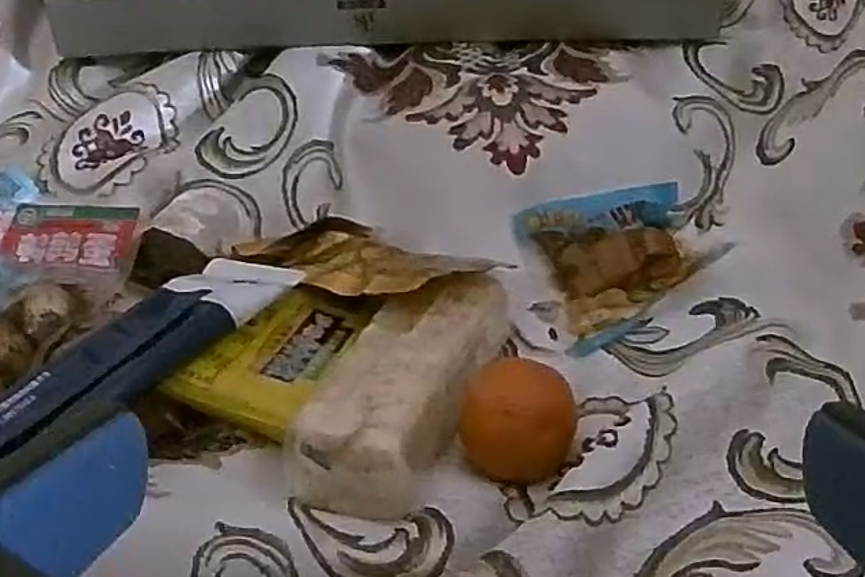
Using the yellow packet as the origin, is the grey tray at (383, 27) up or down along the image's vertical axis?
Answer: up
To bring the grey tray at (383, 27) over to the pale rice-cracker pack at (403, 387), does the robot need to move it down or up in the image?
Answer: down
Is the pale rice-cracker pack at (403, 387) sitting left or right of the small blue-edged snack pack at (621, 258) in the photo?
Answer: left
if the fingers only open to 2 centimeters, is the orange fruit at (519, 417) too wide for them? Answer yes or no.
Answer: yes
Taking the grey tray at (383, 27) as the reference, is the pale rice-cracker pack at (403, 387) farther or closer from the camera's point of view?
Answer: closer
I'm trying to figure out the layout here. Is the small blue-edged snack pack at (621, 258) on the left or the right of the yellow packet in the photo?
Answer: right
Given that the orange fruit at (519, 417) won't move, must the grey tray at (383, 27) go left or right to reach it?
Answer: right
